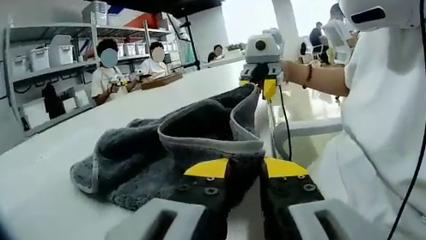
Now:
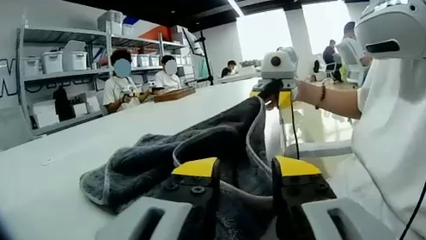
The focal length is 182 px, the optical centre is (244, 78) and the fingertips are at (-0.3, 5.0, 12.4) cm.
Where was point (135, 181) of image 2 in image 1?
[122, 165]
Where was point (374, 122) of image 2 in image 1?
[364, 95]
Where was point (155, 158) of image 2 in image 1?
[143, 140]
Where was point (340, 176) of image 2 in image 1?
[330, 154]
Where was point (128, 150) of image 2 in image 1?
[115, 133]
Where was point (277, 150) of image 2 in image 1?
[265, 127]
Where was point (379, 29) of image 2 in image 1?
out of view
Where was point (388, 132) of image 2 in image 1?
[378, 104]
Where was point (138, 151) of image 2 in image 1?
[126, 134]
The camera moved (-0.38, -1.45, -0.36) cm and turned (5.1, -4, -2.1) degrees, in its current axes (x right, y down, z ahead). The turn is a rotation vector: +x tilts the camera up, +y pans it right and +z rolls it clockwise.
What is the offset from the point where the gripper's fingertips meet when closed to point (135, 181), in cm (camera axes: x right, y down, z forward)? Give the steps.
Match in image 1: (122, 165)
Lens distortion: too large to triangulate
Depth ≈ 17.7 cm
Right of the camera ≈ -14.2 cm
Down from the camera ≈ 13.3 cm
Offset = (right, down, depth) − fingertips = (-14.2, 13.3, 17.7) − (-0.3, 5.0, 12.4) = (-13.9, 8.3, 5.3) cm
Between the fingers? no
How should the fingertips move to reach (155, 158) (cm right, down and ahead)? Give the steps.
Match in image 1: (143, 140)
Lens distortion: too large to triangulate
Depth ≈ 21.3 cm
Right of the camera ≈ -12.3 cm
Down from the camera ≈ 11.1 cm
Offset = (right, down, depth) − fingertips = (-12.3, 11.1, 21.3) − (-0.3, 5.0, 12.4) = (-12.0, 6.1, 8.9) cm
Between the fingers? no
